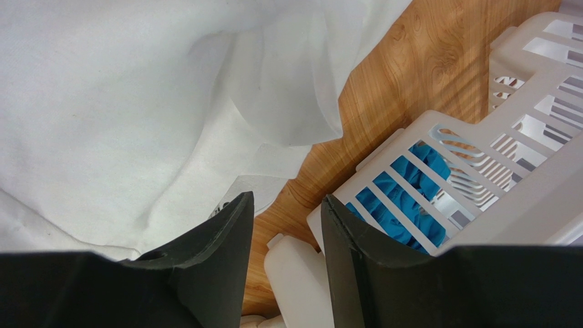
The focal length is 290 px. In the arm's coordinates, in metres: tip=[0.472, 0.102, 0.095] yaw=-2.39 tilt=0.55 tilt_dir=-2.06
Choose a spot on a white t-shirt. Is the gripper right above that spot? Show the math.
White t-shirt: at (103, 103)
Where the gripper would land: (235, 131)
Error right in the image ≈ -0.065 m
Error up in the image ≈ 0.040 m
Image right, in the arm's axes = (cos(yaw), sin(yaw)) = (cos(-2.39), sin(-2.39)) = (-0.731, -0.683)
Image up, in the arm's axes = (-sin(yaw), cos(yaw)) = (0.683, -0.731)
Move = error right × image right + error up × image up = -0.065 × (-0.731, -0.683) + 0.040 × (0.683, -0.731) = (0.075, 0.015) m
Goal = tip + move = (0.472, 0.102) + (0.075, 0.015) = (0.547, 0.117) m
Distance to move = √(0.075² + 0.015²) = 0.076 m
Lined up (within 0.02 m)? 0.076 ≥ 0.02, so no
